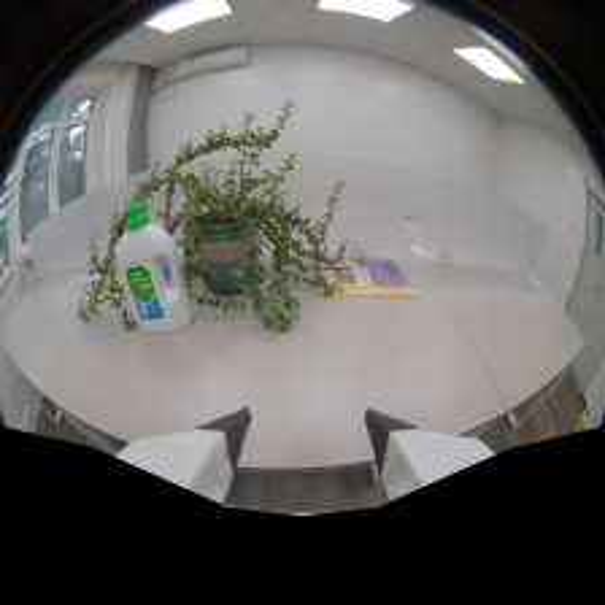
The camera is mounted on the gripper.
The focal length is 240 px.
### How much distance separates the camera from the wide pale table @ (338,365)?
A) 381 mm B) 880 mm C) 579 mm
A

### How much distance separates the camera from the surface at (468,279)?
A) 677 mm B) 975 mm
A

### How much distance separates the camera from the surface at (430,409)?
A) 185 mm B) 306 mm C) 508 mm D) 841 mm
B

### How much distance separates the camera from the surface at (203,255)?
A) 468 mm B) 245 mm
A

### How much distance separates the camera from the surface at (166,141)?
A) 381 mm B) 1587 mm C) 778 mm D) 187 mm
B

### How much distance separates the camera from the surface at (174,225)?
A) 289 mm B) 184 mm C) 454 mm
C

### How much further away from here is the surface at (360,144) than the surface at (446,422)?
A) 1373 mm B) 2023 mm C) 932 mm
A

### How far do you reckon the surface at (468,279) is from the wide pale table @ (338,365)?
A) 629 mm B) 396 mm
A

